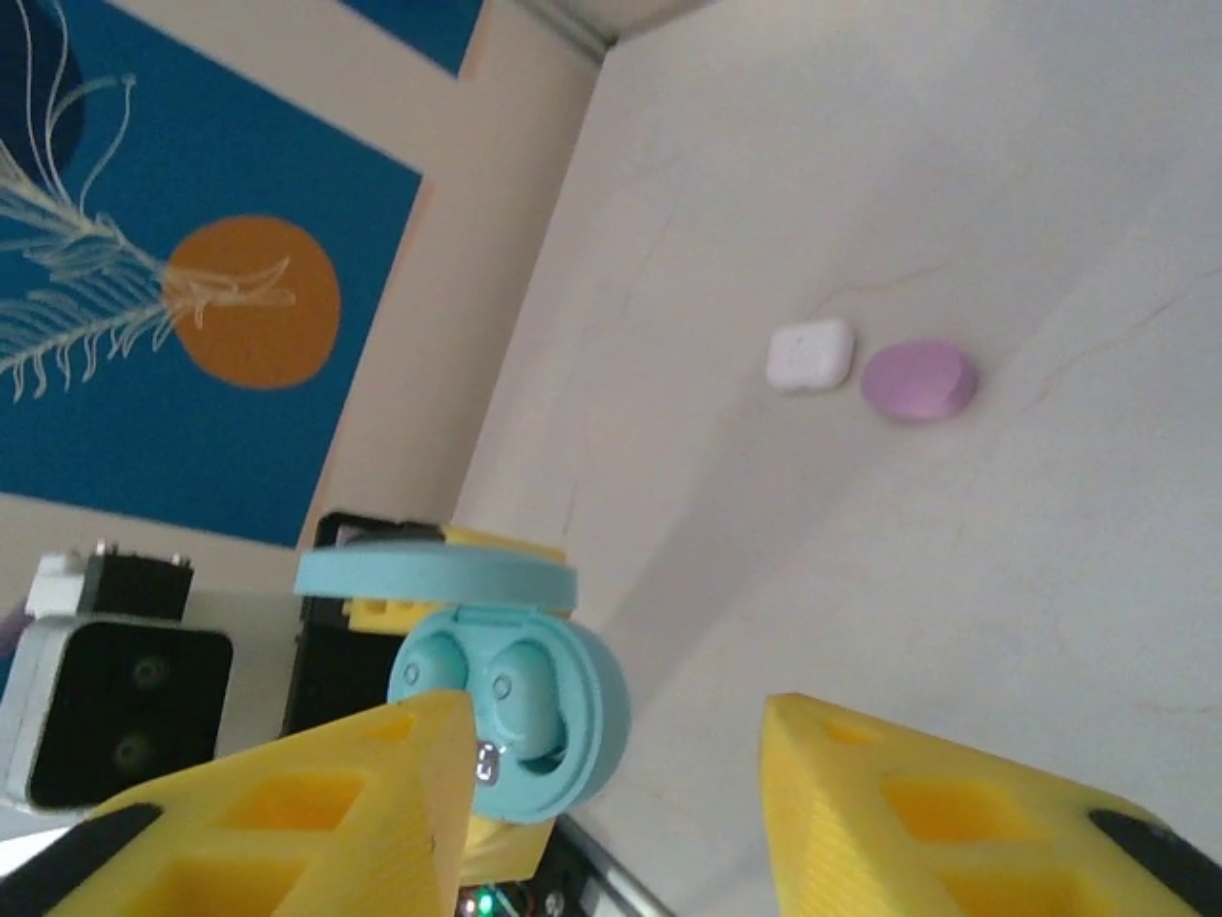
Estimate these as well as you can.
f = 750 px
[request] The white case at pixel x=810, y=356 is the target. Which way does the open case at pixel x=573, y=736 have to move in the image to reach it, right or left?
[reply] Right.
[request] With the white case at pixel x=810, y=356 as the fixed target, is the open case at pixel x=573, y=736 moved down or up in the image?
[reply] Up.
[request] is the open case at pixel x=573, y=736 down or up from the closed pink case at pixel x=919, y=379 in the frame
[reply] Down.
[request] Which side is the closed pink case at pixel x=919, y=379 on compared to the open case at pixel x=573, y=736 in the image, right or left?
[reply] Right.
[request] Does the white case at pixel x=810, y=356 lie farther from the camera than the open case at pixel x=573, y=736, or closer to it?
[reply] Farther.
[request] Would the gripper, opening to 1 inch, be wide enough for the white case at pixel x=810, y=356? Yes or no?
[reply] No.
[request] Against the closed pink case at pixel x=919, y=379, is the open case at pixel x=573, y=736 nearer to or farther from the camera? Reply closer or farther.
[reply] Closer.
